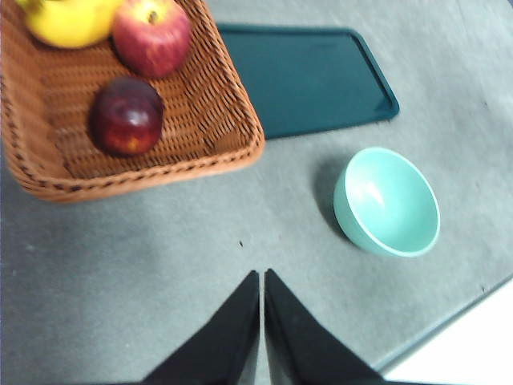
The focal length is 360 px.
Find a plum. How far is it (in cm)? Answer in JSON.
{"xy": [125, 116], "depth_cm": 28.1}
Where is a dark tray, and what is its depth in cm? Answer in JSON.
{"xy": [309, 76], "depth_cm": 48.2}
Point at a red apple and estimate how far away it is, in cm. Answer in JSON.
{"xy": [151, 36], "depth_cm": 31.5}
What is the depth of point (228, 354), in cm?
7.5
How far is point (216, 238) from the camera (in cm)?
34.0
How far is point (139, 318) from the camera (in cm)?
28.8
